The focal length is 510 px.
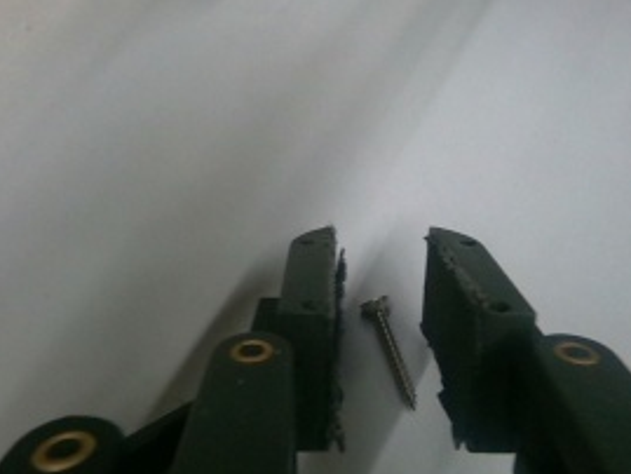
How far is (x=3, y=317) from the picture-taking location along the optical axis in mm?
112

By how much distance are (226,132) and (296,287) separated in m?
0.066

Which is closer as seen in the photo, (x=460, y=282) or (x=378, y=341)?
(x=460, y=282)

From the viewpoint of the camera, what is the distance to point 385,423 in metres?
0.108

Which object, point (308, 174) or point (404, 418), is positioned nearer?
point (404, 418)

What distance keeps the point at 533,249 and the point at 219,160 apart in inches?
3.23

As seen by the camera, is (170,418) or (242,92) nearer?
(170,418)

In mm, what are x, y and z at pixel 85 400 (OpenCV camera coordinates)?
(-47, 34, 107)

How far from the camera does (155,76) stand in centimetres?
13.7

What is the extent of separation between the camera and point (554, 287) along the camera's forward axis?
122mm

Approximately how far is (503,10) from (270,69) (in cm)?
7.6

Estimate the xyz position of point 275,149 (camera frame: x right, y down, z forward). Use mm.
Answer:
(-10, -22, 131)

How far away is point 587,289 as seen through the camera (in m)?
0.122

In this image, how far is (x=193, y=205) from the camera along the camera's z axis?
124mm

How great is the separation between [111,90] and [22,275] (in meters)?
0.052

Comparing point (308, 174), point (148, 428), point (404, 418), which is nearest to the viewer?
point (148, 428)

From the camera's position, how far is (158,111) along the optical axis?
0.437 ft

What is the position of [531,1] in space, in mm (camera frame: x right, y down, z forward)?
(68, -74, 157)

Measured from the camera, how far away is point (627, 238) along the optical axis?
0.128 metres

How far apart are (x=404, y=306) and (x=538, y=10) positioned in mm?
107

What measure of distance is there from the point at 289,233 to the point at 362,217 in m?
0.018

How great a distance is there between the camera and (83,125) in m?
0.130

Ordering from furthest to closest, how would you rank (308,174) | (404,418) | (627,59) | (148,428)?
1. (627,59)
2. (308,174)
3. (404,418)
4. (148,428)
